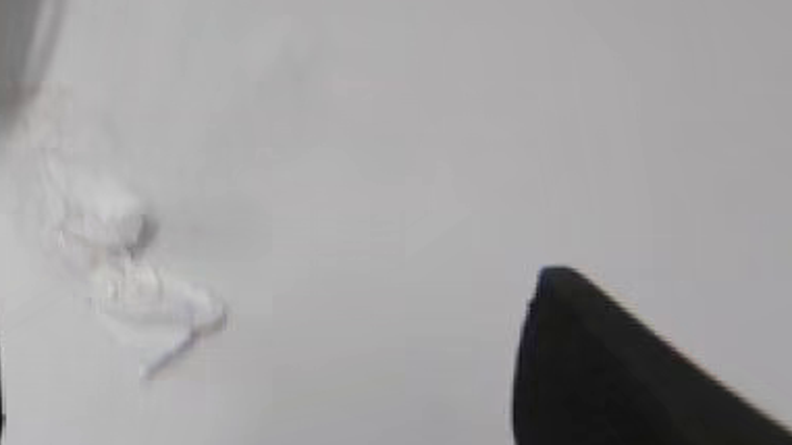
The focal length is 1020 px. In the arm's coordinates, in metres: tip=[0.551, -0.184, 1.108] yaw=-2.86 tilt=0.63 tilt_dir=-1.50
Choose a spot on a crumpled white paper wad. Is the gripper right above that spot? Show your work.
Crumpled white paper wad: at (117, 254)
Spot straight below the gripper: (138, 339)
Gap right in the image ≈ -0.010 m
Gap up in the image ≈ 0.035 m
Image right, in the arm's axes = (cos(yaw), sin(yaw)) = (cos(-2.86), sin(-2.86)) = (-0.961, -0.278)
Image up, in the arm's axes = (-sin(yaw), cos(yaw)) = (0.278, -0.961)
Move = gap right · image right + gap up · image up = -0.010 · (-0.961, -0.278) + 0.035 · (0.278, -0.961) = (0.019, -0.031) m
New position = tip + move = (0.551, -0.184) + (0.019, -0.031) = (0.570, -0.215) m
Distance to move = √(0.019² + (-0.031)²) = 0.036 m
Lined up (within 0.02 m)? 0.036 ≥ 0.02, so no
